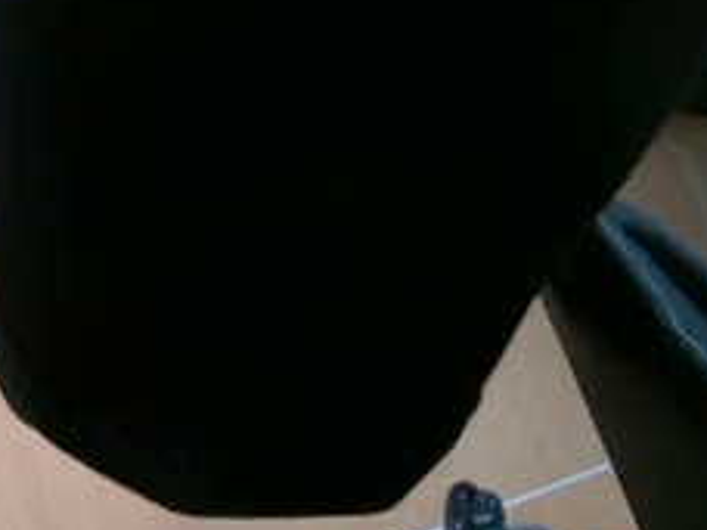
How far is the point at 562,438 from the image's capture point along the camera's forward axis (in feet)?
3.259

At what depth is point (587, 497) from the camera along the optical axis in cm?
98.5

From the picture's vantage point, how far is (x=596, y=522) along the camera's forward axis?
0.980 meters

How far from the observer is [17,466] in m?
0.845
